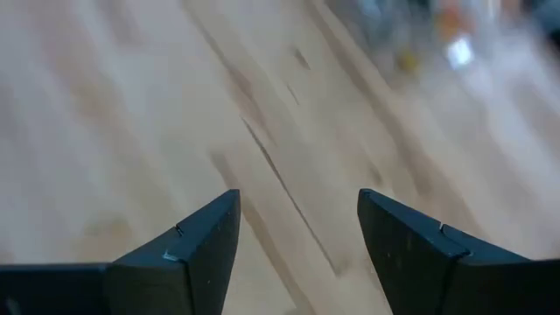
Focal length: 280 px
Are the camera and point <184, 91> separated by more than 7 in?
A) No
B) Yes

B)

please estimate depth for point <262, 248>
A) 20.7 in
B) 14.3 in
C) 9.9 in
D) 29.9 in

C)

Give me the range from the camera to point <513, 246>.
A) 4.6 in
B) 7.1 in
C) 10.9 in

C)

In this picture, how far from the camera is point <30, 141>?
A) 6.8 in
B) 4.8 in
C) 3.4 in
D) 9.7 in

D)

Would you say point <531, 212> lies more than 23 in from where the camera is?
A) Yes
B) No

B)

